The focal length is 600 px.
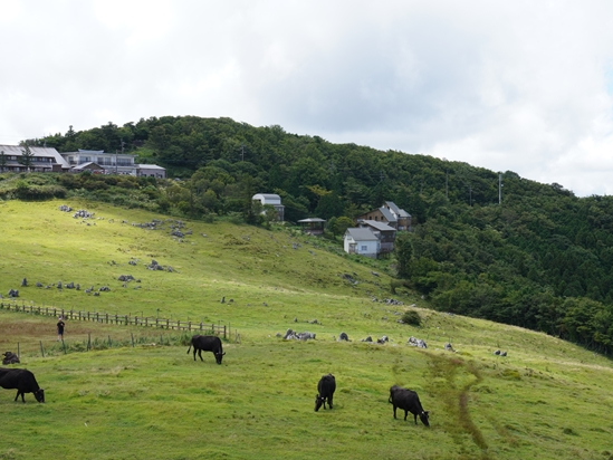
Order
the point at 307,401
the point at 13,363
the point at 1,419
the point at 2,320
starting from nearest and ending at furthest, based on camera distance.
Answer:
the point at 1,419 → the point at 307,401 → the point at 13,363 → the point at 2,320

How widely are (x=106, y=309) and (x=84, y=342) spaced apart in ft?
62.0

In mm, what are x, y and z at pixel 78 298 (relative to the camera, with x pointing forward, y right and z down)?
(63970, -24341, 7362)

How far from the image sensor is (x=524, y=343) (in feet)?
233

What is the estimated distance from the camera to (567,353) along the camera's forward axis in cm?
7302

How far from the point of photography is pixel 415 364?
1575 inches

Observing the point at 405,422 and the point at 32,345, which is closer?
the point at 405,422

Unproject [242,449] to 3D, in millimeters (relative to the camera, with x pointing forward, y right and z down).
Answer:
(21717, -2313, 7984)

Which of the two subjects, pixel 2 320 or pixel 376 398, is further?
pixel 2 320

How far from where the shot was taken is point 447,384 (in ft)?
114

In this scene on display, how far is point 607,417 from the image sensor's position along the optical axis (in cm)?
3190

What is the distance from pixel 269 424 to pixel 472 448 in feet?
27.2

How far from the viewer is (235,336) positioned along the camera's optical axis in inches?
1849

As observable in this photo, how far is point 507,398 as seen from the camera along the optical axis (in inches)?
1302

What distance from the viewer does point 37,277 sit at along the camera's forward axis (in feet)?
233

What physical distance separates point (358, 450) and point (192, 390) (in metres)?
9.36

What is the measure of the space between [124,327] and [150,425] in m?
28.1

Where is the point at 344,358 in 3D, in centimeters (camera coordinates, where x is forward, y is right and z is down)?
(3945, 251, 853)

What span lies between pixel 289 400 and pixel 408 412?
5.65 metres

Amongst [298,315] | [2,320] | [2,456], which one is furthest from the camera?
[298,315]

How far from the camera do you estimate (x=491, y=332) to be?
249ft

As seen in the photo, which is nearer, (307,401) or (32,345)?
(307,401)

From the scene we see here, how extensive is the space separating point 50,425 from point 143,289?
48.7 metres
